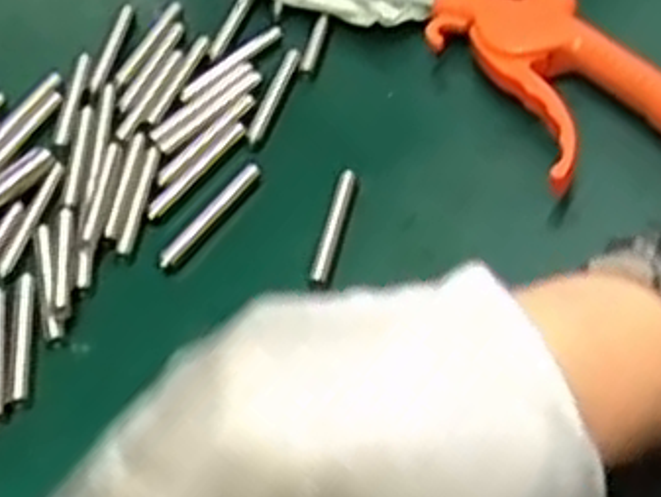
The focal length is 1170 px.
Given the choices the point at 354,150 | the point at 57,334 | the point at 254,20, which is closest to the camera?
the point at 57,334

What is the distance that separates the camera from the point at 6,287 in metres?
0.48

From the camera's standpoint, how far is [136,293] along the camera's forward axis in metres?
0.47

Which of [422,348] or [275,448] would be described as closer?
[275,448]

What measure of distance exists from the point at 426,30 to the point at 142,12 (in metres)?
0.14

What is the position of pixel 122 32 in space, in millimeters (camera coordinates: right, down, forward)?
(-96, -102, 577)

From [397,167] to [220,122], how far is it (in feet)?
0.26

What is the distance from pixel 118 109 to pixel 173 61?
0.04 metres

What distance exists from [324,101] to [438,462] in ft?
1.08

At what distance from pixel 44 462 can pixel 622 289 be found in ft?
0.79

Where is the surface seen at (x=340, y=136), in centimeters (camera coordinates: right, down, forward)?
(0.5, -4.9, 52.2)

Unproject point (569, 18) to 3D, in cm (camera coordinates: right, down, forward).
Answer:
(10.8, -10.4, 52.0)

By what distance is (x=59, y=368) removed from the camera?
17.83 inches

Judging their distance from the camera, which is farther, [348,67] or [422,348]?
[348,67]

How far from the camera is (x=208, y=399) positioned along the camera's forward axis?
0.23 metres

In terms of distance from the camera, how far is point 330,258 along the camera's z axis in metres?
0.46

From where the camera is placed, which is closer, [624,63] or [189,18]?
[624,63]

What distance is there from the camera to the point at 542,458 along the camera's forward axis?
0.23m

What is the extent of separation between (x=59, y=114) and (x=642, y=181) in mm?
254

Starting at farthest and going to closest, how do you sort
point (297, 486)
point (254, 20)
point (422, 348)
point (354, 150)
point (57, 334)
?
point (254, 20) → point (354, 150) → point (57, 334) → point (422, 348) → point (297, 486)

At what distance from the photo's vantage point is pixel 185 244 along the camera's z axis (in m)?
0.48

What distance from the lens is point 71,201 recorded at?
0.50 metres

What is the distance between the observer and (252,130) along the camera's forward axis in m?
0.52
